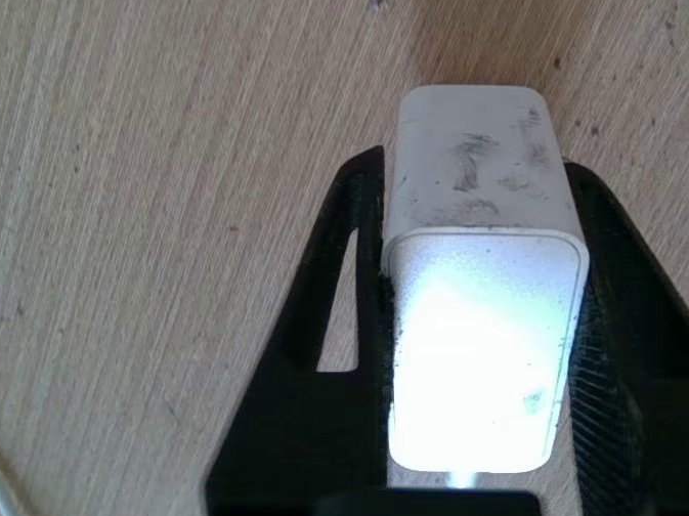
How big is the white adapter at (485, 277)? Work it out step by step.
True span: about 6.7 cm
Endpoints: (485, 86), (485, 471)
Span in pixels = 471 - 86 = 385 px
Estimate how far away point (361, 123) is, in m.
0.14
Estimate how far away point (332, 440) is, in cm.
7.2
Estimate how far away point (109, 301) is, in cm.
15.6
